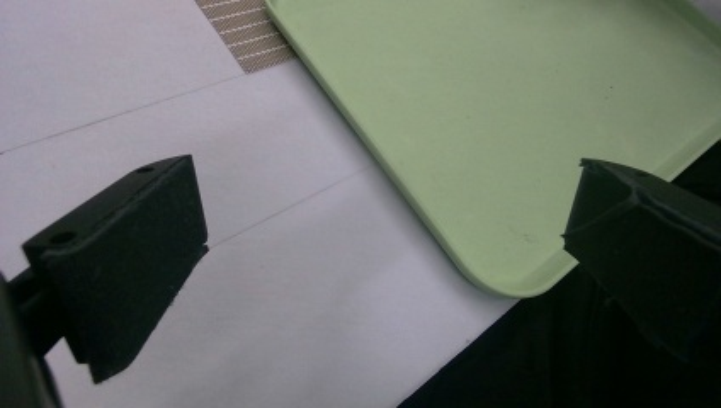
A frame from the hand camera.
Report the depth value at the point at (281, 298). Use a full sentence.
The point at (281, 298) lies at roughly 17.1 centimetres from the camera.
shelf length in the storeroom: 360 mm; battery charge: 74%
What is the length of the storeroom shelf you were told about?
360 mm
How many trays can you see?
One
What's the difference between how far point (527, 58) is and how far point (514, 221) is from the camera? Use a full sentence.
Compared with point (514, 221), point (527, 58) is farther from the lens by 7.0 centimetres.
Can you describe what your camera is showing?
A pale green tray with a rounded corner lies on a white surface beside a piece of woven brown material, with my two dark gripper fingers open in the foreground.
